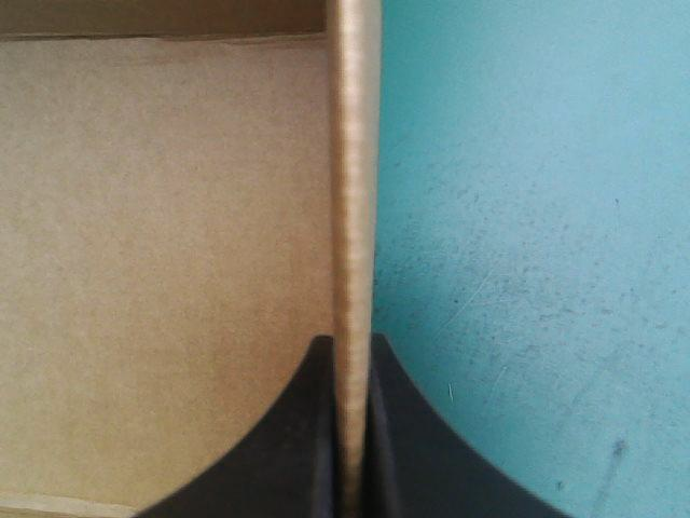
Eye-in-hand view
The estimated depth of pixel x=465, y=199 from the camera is 36.3 cm.
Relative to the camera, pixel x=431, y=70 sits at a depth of 39.6 cm.
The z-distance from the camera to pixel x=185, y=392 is 18.7 cm.
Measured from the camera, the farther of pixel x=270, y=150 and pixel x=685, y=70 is pixel x=685, y=70.
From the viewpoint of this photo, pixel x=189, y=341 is 18.5 cm away.
